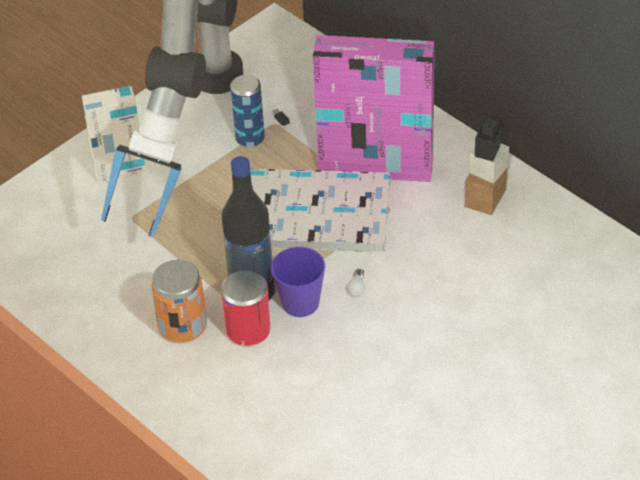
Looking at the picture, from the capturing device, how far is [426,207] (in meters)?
3.345

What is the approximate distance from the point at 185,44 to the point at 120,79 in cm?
138.8

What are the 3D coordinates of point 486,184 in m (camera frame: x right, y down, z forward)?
(0.283, -0.094, 3.285)

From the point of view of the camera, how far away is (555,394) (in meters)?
3.060

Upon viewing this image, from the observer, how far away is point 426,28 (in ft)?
11.653

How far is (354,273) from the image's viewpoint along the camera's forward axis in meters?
3.223

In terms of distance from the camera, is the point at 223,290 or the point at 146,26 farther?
the point at 146,26

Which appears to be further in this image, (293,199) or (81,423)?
(293,199)

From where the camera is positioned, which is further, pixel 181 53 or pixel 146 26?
pixel 146 26

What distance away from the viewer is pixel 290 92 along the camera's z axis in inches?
139.92

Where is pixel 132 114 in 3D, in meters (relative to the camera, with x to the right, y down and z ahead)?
(-0.321, -0.215, 3.316)

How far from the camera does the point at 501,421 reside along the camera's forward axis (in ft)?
9.933

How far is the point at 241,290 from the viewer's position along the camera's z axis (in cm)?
308.5

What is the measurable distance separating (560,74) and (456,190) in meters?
0.268

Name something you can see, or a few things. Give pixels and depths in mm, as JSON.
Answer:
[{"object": "can", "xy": [247, 111], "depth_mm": 3389}, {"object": "jar", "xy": [179, 301], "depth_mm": 3081}]

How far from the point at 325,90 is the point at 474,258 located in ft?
1.240

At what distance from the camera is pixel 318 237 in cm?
327.8

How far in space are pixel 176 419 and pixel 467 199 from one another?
0.654 m
